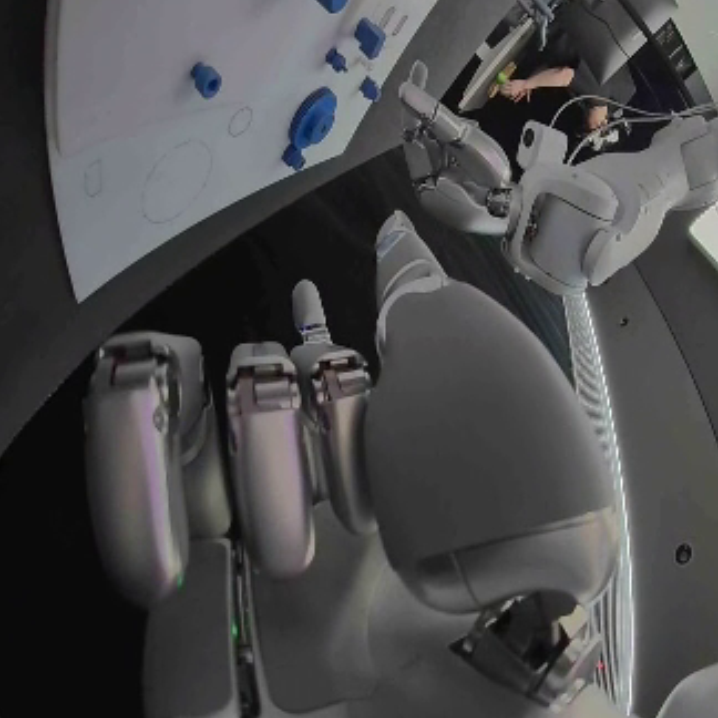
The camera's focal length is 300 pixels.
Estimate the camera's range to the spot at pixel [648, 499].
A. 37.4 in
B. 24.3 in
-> A.
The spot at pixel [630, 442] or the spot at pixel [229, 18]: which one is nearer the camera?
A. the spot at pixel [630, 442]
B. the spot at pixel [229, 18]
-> B.
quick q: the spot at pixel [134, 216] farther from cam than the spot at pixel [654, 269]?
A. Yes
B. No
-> B.
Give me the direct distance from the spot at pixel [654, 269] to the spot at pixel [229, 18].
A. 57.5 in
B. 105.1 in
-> B.
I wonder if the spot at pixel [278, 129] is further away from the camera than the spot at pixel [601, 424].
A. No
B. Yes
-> A.
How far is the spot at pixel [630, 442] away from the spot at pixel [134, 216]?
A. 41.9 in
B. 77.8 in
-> B.
